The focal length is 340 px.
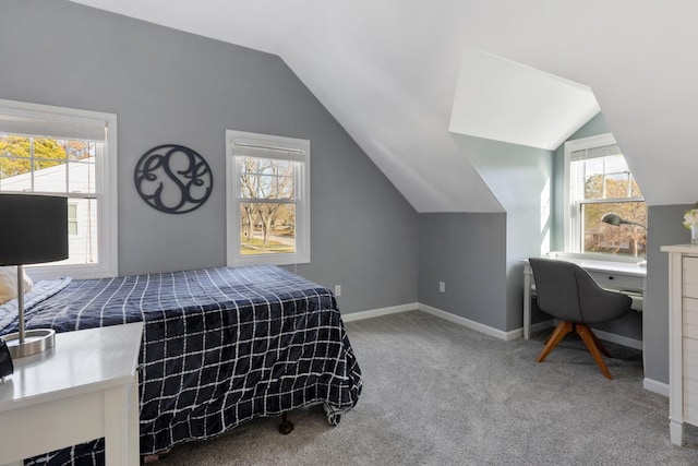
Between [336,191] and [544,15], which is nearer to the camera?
[544,15]

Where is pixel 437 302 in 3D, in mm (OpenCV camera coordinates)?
(1002, 787, 3846)

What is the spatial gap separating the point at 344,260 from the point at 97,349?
2.71 metres

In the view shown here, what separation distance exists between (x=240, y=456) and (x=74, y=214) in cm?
218

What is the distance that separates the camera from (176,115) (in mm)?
2842

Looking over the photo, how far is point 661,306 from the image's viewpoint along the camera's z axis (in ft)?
7.04

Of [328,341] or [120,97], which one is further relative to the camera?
[120,97]

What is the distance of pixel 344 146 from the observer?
3.64 metres

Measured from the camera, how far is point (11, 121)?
234 cm

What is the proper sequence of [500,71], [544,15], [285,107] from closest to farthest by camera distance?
1. [544,15]
2. [500,71]
3. [285,107]

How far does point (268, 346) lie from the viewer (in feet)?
5.72

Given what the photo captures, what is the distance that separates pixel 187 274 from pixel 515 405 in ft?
8.01

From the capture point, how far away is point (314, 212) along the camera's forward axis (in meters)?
3.49

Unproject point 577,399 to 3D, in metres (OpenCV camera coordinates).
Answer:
(1.40, 1.02, 2.09)

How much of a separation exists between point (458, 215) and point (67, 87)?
349 cm

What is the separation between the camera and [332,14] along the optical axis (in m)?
2.43

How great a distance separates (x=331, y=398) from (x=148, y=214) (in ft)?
6.76

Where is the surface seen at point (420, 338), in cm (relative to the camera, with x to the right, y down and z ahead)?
(66, 98, 316)

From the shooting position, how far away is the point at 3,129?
2.32 m

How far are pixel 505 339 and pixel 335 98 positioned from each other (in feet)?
8.97

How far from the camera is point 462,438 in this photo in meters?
1.76

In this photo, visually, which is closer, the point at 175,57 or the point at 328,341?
the point at 328,341

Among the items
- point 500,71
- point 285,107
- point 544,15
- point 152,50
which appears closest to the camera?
point 544,15
